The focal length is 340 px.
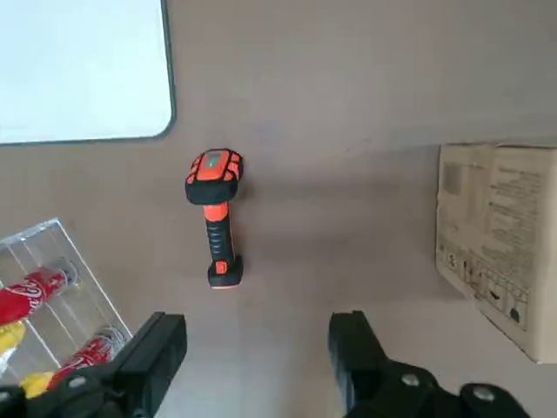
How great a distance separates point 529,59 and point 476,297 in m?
0.345

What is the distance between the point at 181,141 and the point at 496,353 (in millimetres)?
634

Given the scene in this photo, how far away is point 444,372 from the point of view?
0.586m

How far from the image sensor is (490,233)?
375mm

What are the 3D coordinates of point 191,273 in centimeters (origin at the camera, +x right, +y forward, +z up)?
(-15.0, 55.9, -10.0)

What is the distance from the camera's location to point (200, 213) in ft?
1.760

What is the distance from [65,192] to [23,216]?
88mm

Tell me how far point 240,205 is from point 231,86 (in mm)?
178

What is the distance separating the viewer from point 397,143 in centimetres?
50.3

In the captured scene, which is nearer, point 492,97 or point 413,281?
point 492,97

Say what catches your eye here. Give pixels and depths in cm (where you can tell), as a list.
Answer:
- barcode scanner (214, 214): 44.9 cm
- bottle rack (52, 296)
- cardboard box (500, 235): 35.6 cm

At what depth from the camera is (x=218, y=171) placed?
0.450 m

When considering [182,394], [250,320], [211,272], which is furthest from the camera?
[182,394]

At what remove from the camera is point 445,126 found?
1.626 feet

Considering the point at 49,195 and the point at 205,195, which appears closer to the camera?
the point at 205,195

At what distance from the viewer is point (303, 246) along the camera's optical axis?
0.542m

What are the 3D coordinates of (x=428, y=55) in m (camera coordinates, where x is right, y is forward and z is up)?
(0.210, 0.475, 0.224)

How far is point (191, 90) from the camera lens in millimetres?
496
